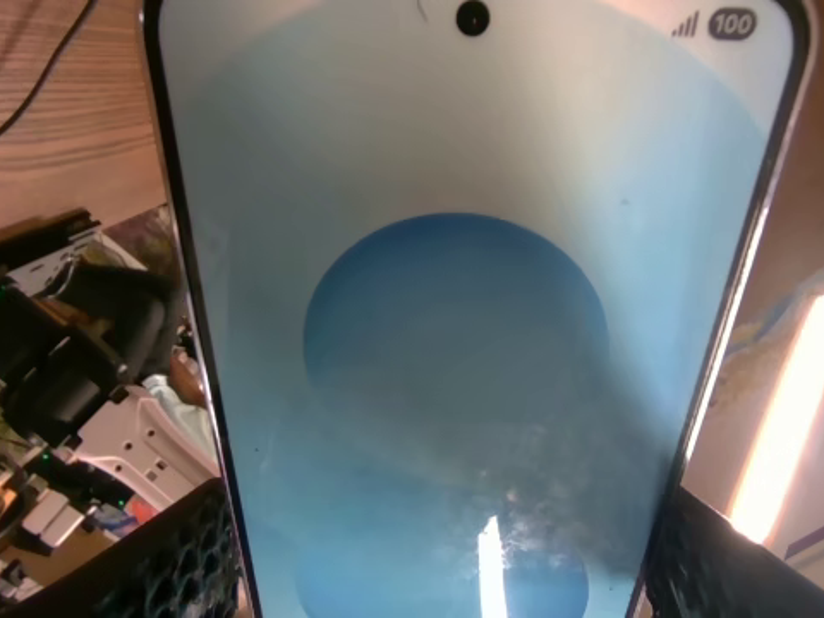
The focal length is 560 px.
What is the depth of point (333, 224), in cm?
6.9
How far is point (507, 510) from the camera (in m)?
0.089
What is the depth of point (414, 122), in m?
0.063
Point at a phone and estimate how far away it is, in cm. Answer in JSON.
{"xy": [469, 170], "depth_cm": 6.5}
